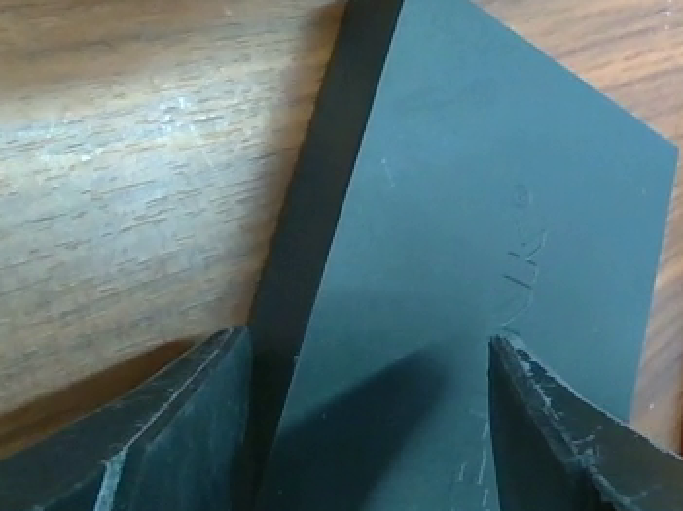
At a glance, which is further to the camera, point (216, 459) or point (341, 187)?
point (341, 187)

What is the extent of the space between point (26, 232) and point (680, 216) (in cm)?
19.9

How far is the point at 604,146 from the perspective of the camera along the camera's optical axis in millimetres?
186

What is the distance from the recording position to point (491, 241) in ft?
0.543

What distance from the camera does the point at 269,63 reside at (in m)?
0.167

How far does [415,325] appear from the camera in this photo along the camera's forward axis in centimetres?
15.4

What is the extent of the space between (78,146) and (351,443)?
0.250ft

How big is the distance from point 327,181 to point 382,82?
0.023 meters

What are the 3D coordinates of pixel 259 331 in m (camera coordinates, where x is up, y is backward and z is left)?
(-0.015, -0.157, 0.016)

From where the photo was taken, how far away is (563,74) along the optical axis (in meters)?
0.179

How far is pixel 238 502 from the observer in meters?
0.138

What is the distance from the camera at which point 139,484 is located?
0.087 m

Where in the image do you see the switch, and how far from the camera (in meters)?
(495,199), 0.166 meters

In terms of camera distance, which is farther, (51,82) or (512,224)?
(512,224)

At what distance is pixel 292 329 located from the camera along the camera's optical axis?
145 mm

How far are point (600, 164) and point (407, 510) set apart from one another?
96 mm

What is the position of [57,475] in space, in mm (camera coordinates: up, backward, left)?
(-23, -84, 30)

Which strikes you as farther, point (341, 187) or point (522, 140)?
point (522, 140)
